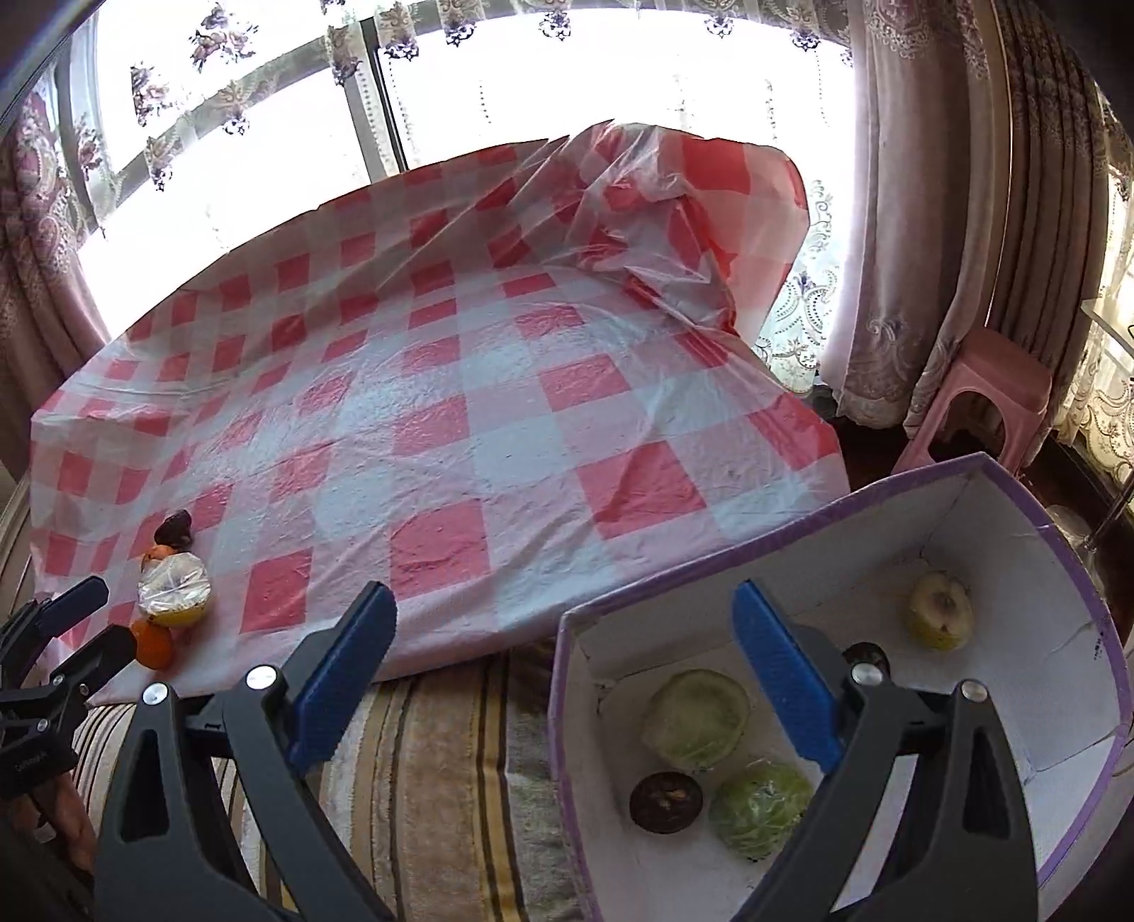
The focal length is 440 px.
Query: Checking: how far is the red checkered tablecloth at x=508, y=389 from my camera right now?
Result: Around 32.0 centimeters
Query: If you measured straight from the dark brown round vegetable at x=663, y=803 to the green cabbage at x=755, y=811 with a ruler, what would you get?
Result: Around 5.1 centimeters
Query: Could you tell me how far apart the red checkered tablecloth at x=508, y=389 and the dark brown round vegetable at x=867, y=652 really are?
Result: Around 31.5 centimeters
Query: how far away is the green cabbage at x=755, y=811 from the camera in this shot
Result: Around 15.8 centimeters
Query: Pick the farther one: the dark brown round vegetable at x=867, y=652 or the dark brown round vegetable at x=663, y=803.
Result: The dark brown round vegetable at x=867, y=652
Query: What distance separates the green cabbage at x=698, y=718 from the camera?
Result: Around 20.3 centimeters
